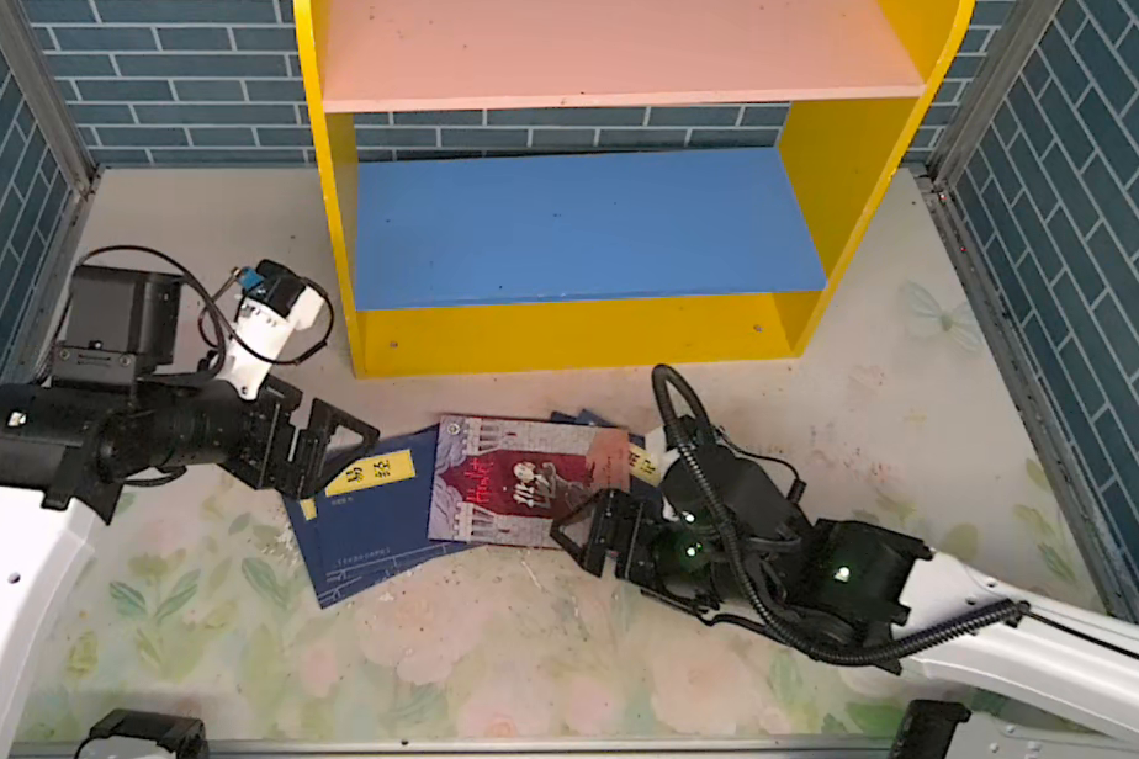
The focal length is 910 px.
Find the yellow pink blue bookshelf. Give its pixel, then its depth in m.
(465, 260), 0.939 m
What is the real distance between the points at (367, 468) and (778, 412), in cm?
45.6
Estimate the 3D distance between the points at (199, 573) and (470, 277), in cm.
39.5
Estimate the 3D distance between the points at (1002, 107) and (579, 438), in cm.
72.0
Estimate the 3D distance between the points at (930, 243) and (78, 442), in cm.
107.8
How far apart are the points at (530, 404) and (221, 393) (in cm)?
46.3
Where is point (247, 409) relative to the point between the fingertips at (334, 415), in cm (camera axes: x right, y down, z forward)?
-4.6, -2.1, -9.1
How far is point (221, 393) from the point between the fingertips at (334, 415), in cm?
12.0
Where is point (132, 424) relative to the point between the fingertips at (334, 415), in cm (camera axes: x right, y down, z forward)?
-8.3, -3.1, -19.9
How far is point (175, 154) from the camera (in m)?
1.27
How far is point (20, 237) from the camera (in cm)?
113.5
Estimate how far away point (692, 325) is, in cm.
107.0
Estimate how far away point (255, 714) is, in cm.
81.1
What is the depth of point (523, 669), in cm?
83.4
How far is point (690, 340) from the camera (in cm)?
105.3
